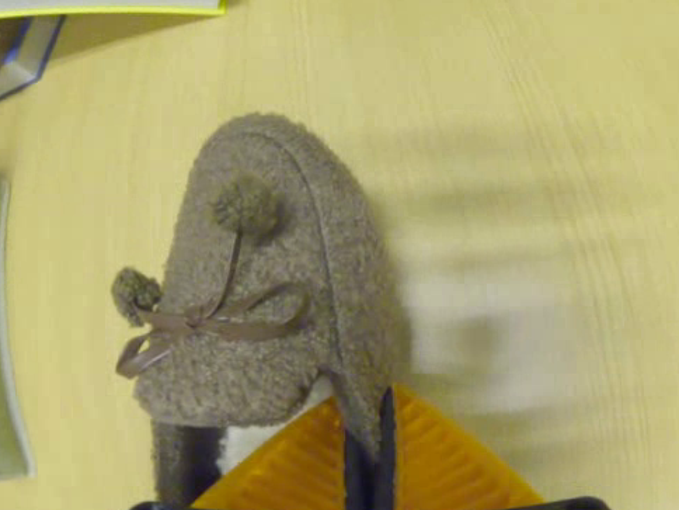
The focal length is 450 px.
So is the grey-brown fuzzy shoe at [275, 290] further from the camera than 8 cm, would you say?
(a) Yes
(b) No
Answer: a
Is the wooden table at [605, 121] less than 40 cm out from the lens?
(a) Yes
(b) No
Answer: a
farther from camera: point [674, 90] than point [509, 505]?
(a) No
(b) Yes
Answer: b
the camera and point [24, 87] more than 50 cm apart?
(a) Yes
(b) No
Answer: b
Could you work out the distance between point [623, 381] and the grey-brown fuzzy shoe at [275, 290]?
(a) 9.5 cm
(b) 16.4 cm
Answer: b
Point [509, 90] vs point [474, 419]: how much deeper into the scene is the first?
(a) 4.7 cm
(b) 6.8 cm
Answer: a
